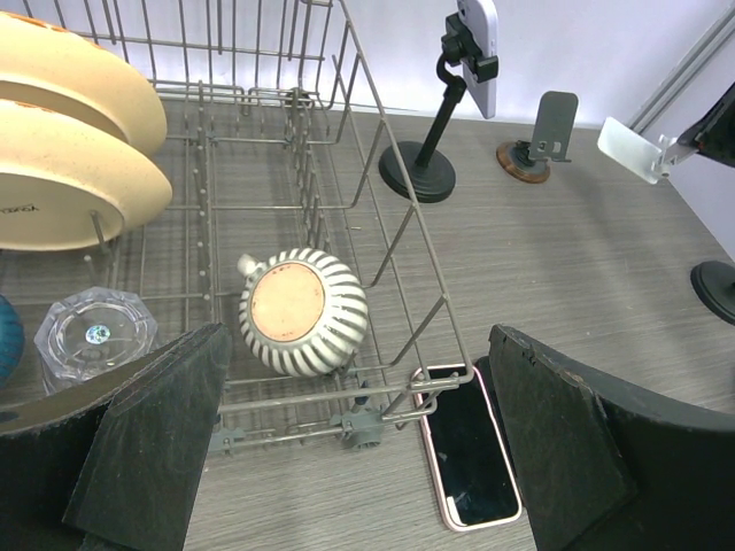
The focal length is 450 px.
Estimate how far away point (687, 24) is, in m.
0.756
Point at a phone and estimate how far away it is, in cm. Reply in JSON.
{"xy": [476, 487], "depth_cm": 40.4}
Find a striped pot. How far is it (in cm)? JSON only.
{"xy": [302, 301], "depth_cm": 32.5}
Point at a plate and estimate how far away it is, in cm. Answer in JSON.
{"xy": [54, 69], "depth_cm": 31.1}
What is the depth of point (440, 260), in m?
0.564
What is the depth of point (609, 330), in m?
0.572
